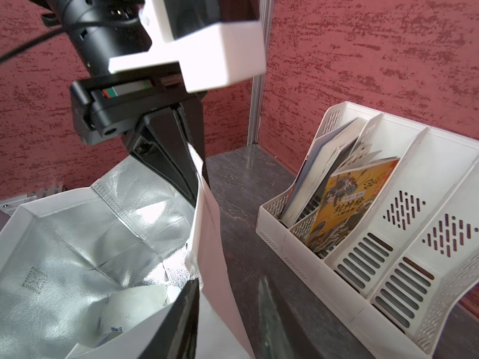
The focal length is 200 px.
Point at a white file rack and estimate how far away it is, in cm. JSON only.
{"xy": [434, 233], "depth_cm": 42.1}
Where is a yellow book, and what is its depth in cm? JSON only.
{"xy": [354, 186], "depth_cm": 36.1}
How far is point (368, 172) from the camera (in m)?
0.350
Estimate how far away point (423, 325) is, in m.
0.350
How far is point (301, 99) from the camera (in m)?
0.647
